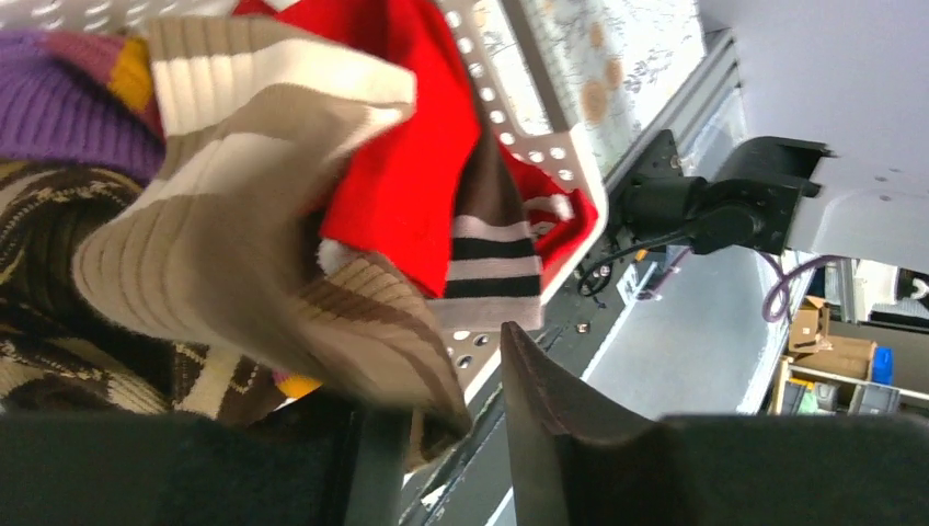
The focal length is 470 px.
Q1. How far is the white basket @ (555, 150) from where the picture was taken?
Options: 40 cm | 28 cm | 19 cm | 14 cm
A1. 28 cm

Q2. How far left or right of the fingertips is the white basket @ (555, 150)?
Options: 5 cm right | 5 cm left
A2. 5 cm right

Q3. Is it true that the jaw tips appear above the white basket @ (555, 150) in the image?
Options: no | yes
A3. no

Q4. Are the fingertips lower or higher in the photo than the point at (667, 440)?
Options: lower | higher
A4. higher

